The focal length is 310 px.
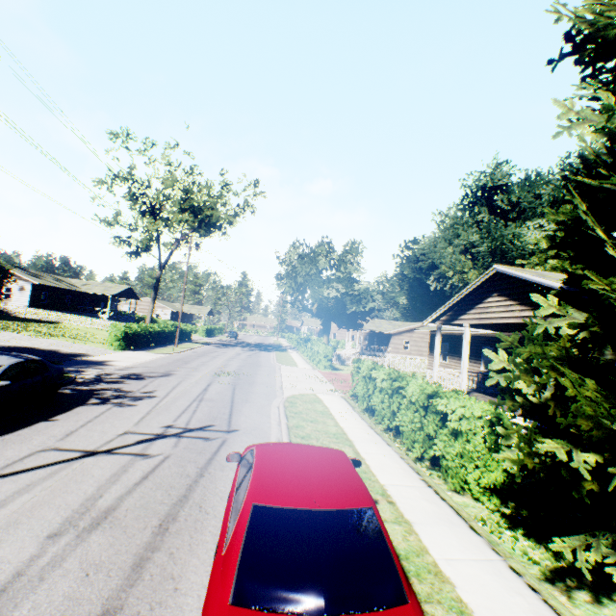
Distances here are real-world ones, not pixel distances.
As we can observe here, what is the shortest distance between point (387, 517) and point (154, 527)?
3.95 meters

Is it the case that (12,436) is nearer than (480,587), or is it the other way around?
(480,587)

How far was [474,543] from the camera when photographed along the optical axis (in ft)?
16.9

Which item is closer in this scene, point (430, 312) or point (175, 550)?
point (175, 550)

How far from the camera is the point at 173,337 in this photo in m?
36.8

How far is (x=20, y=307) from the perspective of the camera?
40.2m

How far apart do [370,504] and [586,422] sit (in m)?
2.85

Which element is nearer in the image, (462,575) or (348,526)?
(348,526)

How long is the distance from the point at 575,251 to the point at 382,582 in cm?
547

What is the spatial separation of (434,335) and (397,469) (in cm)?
2106

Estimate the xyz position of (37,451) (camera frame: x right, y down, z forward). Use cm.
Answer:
(-600, 319, 682)

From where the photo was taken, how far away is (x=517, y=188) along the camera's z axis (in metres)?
53.1

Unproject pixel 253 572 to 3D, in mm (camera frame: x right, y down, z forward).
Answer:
(-452, 2198, 2562)

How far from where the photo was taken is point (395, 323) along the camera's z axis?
5450 cm

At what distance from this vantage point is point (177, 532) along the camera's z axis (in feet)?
15.6

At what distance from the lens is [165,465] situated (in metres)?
6.85

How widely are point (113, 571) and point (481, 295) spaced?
14.8 meters

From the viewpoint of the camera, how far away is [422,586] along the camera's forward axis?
4.10 metres

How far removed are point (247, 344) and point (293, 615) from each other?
50.3m

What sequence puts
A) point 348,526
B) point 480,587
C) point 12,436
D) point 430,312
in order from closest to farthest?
point 348,526 < point 480,587 < point 12,436 < point 430,312

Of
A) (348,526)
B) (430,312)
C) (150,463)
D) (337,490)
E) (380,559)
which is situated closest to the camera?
(380,559)

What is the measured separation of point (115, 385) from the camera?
1356 centimetres

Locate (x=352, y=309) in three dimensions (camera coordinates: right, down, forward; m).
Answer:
(4.75, 0.15, 32.72)
